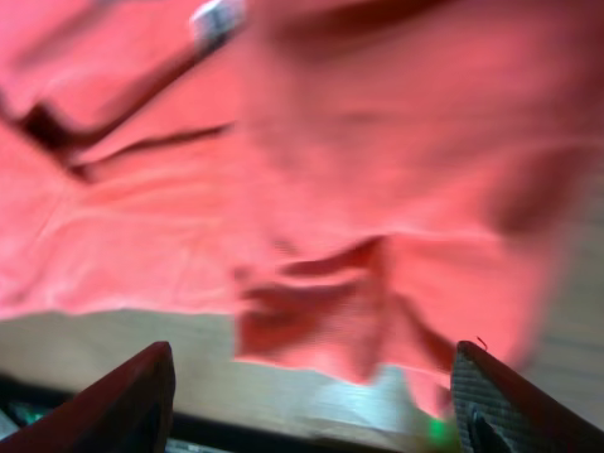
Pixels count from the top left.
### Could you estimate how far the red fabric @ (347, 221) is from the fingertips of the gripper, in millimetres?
around 92 millimetres

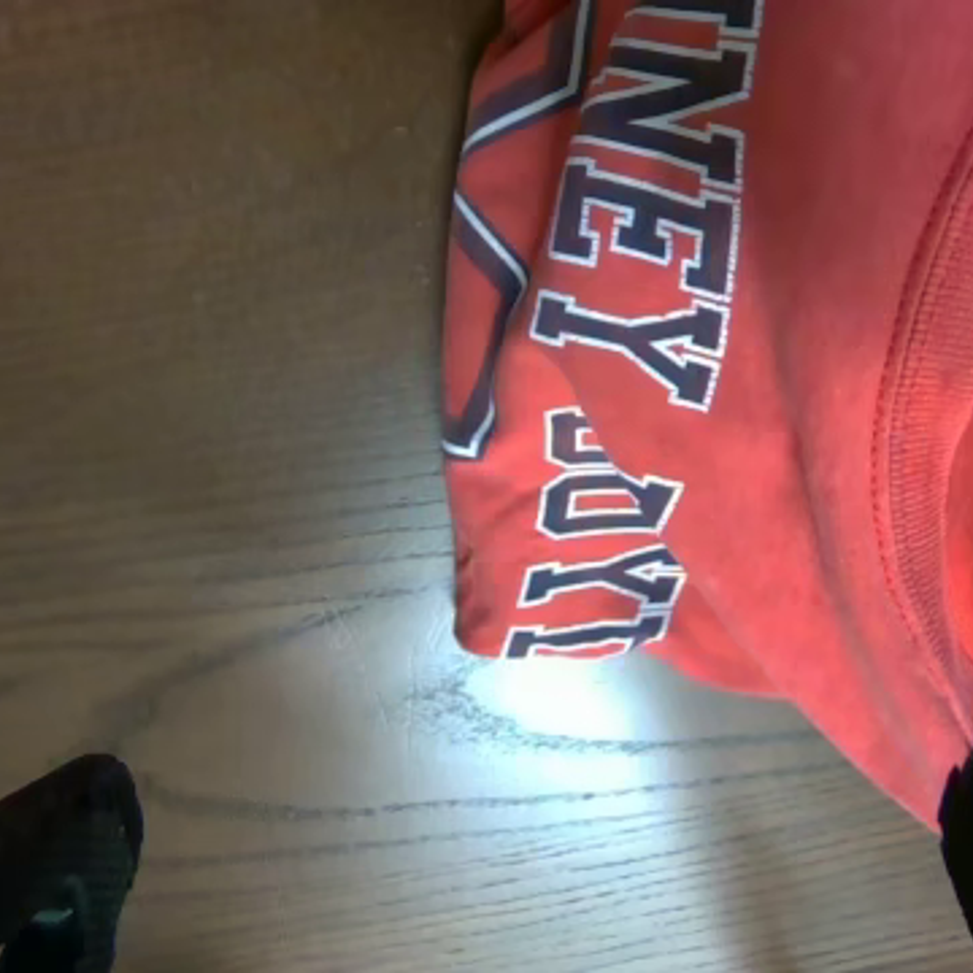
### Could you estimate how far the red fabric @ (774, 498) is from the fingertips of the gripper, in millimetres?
around 130 millimetres

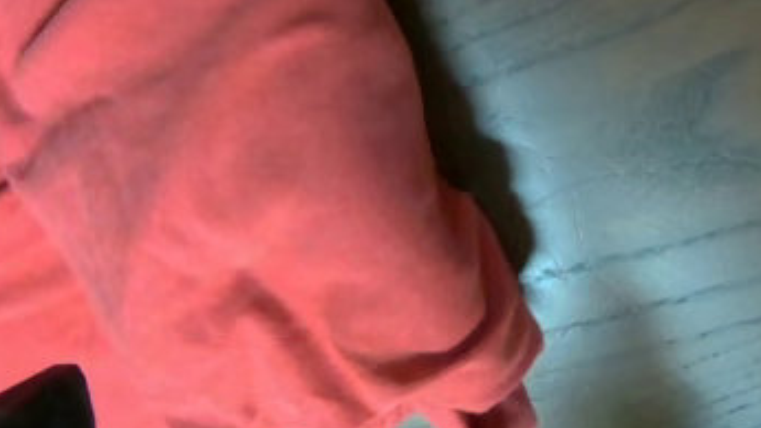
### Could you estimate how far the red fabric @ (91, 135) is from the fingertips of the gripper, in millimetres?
around 119 millimetres

